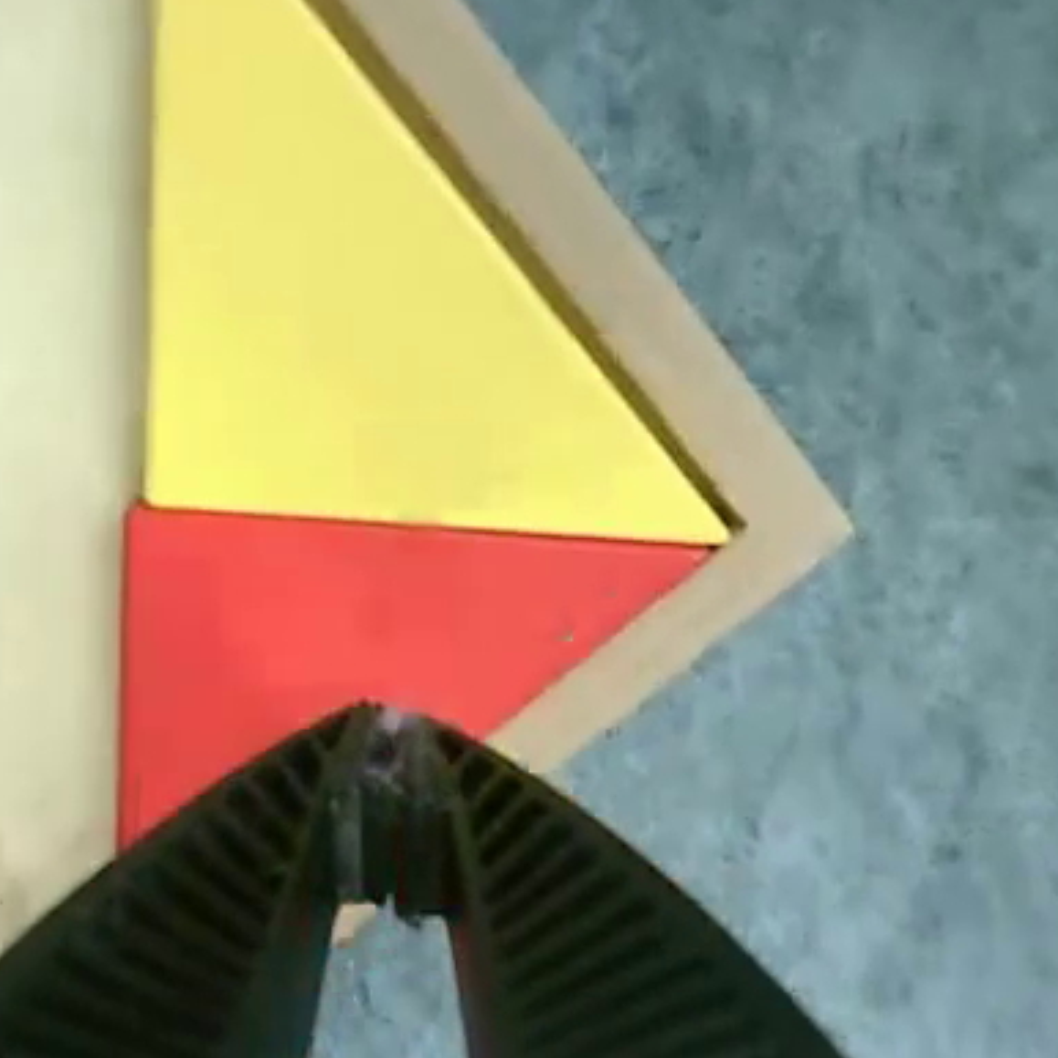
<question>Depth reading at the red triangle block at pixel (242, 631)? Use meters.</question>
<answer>0.142 m</answer>
